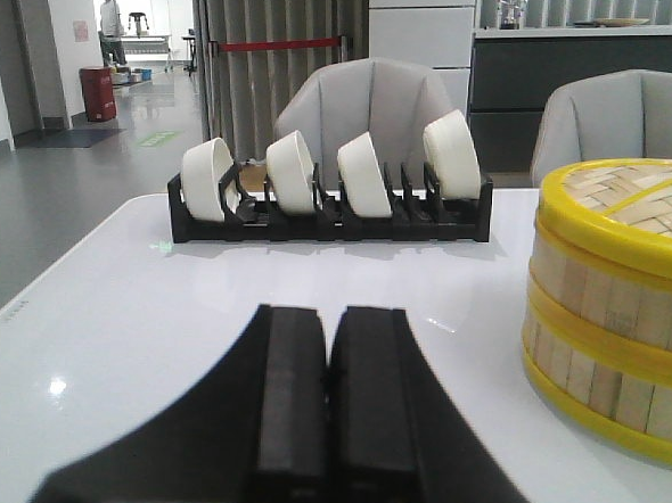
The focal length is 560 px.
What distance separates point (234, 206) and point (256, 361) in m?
0.655

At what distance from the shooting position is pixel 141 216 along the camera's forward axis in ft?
2.668

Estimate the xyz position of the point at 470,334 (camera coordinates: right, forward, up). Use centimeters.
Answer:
(12.2, 51.2, -7.4)

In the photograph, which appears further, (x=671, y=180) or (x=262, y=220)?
(x=262, y=220)

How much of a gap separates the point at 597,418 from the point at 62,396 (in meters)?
0.385

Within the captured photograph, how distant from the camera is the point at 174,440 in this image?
3.22 inches

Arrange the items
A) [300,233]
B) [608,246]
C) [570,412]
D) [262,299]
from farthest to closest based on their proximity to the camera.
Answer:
[300,233] → [262,299] → [570,412] → [608,246]

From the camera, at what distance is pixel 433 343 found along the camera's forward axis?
0.498 m

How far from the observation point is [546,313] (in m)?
0.410

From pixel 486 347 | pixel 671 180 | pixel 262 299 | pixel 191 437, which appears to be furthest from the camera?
pixel 262 299

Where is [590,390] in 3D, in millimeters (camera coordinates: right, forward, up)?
(170, 384, -93)

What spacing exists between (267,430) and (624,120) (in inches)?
45.58

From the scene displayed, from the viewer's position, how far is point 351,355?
0.109 m

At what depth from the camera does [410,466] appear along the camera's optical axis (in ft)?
0.273

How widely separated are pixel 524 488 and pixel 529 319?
140 mm

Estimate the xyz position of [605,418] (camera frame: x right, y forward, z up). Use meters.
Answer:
(0.177, 0.378, -0.109)

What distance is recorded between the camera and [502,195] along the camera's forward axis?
0.895 meters

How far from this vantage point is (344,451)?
8.6cm

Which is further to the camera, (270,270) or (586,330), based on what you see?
(270,270)

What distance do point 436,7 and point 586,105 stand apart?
228.7cm

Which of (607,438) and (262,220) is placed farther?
(262,220)

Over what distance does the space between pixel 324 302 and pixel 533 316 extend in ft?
0.693

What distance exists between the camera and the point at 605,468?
363 mm
